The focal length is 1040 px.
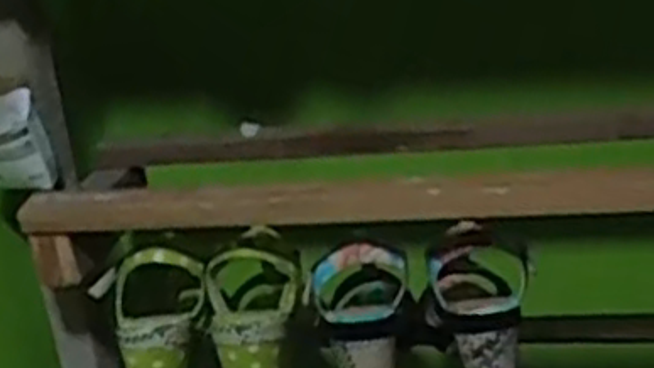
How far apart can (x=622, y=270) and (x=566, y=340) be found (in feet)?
0.593

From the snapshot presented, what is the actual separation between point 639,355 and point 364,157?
33.1cm

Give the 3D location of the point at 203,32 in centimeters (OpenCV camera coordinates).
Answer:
(-15.7, -19.3, 133.7)

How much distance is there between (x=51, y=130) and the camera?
3.071ft

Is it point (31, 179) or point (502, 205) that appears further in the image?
point (31, 179)

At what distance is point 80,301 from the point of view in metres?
0.955

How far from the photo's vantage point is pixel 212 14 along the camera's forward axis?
1286 millimetres

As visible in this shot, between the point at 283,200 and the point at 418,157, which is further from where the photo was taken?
the point at 418,157

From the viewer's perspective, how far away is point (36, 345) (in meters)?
1.025

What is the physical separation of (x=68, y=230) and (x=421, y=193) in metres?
0.297

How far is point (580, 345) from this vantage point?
1003 millimetres

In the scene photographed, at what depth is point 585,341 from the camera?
1.002m

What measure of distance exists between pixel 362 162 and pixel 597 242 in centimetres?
28.0

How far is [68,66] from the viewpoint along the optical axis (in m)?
1.120

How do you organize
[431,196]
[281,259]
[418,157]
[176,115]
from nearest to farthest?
[431,196], [281,259], [418,157], [176,115]

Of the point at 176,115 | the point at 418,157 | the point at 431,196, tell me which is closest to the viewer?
the point at 431,196

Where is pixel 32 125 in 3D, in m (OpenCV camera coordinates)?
(-0.252, -0.050, 0.896)

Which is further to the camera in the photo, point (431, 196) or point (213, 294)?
point (213, 294)

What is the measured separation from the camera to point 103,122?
3.796 ft

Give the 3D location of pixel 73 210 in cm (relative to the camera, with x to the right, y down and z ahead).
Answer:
(-20.8, 2.2, 85.2)

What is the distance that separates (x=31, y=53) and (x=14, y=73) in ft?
0.079

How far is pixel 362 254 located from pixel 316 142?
0.163m

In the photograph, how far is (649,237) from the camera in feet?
3.494
